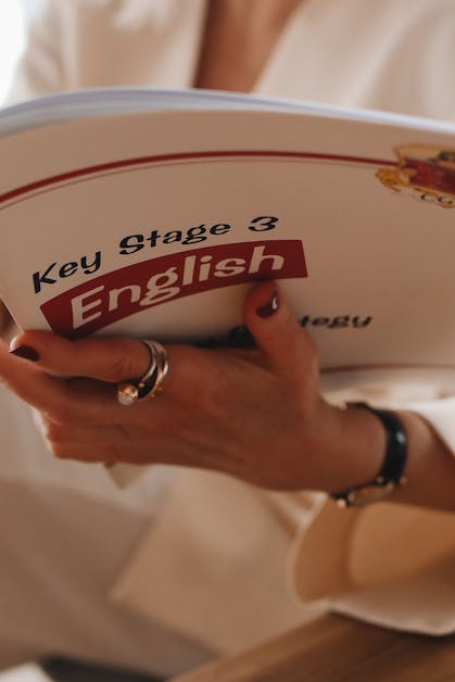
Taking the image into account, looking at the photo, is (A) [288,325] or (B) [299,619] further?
(B) [299,619]

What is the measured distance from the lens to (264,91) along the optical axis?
101 cm

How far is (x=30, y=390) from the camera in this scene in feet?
2.01

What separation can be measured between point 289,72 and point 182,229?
1.67ft

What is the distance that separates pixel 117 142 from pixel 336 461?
29 centimetres

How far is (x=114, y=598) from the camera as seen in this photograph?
992mm

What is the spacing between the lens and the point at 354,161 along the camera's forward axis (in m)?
0.54

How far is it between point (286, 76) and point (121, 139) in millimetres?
558

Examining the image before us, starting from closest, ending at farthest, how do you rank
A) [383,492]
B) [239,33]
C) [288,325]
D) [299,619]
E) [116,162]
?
[116,162] → [288,325] → [383,492] → [299,619] → [239,33]

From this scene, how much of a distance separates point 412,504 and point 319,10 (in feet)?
1.60

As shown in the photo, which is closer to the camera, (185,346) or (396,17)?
(185,346)

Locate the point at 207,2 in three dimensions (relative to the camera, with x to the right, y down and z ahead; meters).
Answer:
(-0.02, -0.35, 1.19)

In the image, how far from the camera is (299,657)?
0.68 meters

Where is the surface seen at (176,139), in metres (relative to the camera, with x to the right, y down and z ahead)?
(-0.02, -0.09, 0.50)

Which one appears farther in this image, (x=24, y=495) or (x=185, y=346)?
(x=24, y=495)

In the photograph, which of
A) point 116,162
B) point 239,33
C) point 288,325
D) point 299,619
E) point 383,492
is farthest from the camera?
point 239,33

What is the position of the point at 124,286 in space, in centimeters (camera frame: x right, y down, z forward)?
(-5, -3, 57)

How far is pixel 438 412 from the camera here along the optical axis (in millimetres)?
748

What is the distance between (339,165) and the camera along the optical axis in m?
0.54

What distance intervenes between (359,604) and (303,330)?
0.19 m

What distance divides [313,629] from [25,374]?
0.81ft

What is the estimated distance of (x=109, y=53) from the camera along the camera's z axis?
3.97 feet

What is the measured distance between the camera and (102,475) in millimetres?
983
